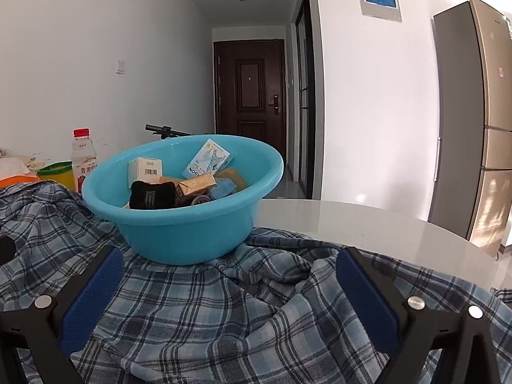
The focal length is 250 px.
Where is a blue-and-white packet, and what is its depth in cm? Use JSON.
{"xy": [207, 158], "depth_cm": 47.4}
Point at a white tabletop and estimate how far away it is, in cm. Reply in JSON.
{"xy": [373, 228], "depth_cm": 42.0}
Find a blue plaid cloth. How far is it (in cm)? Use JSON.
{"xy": [221, 331], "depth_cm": 20.8}
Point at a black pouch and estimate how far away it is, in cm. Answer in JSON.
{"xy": [152, 194], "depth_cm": 34.5}
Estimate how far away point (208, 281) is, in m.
0.300
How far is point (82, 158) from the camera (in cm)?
52.4
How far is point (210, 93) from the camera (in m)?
3.972
